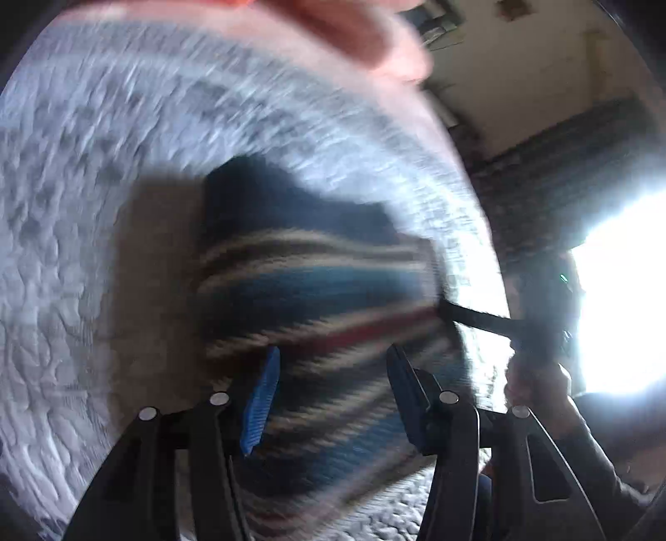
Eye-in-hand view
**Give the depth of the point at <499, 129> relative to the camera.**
Roughly 1723mm from the viewpoint.

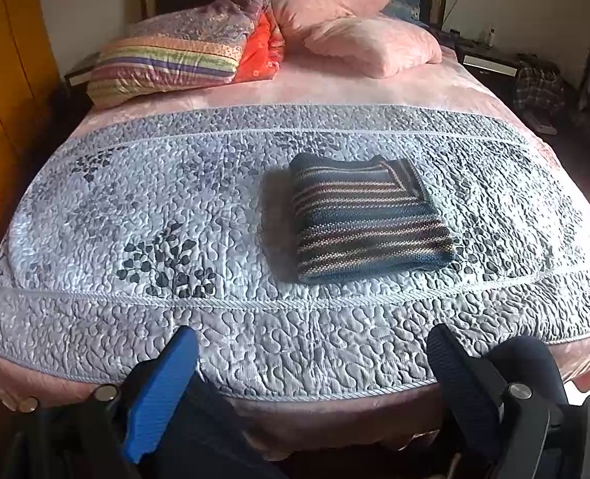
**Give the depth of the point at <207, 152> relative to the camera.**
Roughly 743mm from the viewpoint.

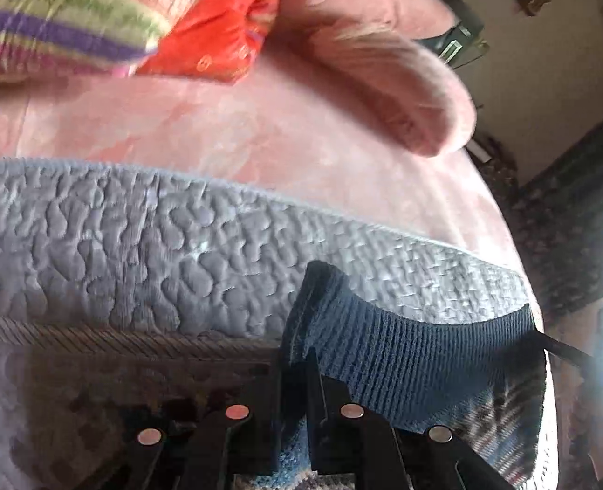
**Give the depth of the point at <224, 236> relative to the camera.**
Roughly 236mm from the viewpoint.

